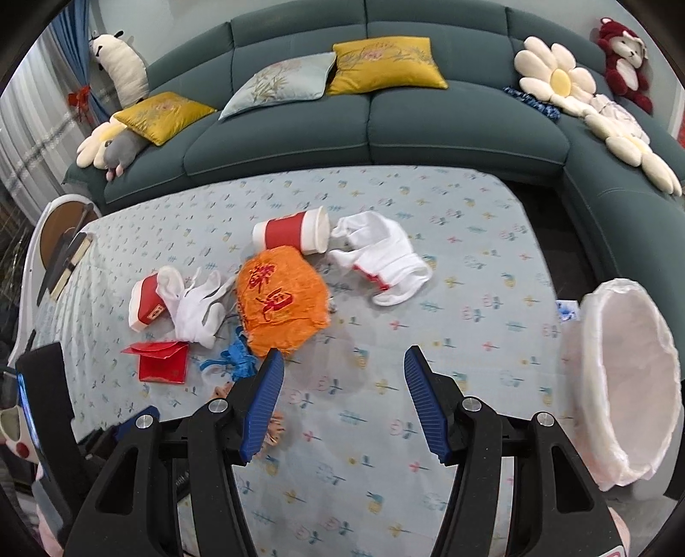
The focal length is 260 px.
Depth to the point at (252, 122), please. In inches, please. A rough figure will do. 29 inches from the camera.
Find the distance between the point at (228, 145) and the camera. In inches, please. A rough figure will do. Looks like 30 inches.
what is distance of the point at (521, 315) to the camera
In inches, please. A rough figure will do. Close to 9 inches.
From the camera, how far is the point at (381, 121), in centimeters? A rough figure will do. 67 centimeters.
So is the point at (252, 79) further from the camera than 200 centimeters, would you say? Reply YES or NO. NO
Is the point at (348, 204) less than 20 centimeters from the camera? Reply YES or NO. NO
